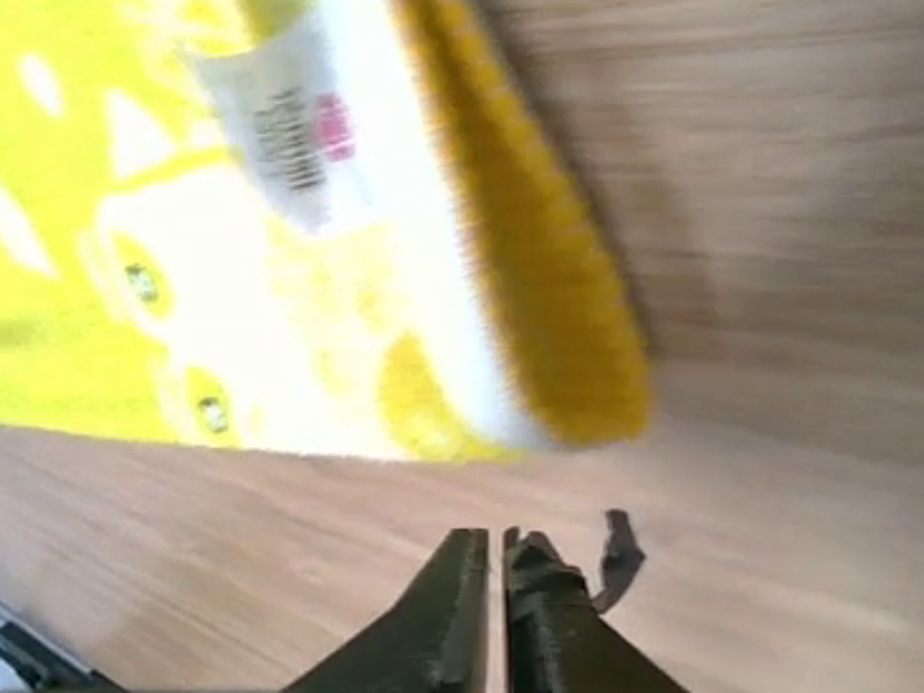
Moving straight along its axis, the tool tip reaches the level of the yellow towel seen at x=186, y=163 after 7.7 centimetres.
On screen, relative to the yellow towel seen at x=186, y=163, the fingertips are lower.
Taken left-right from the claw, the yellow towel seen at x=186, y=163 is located 6.0 centimetres left.
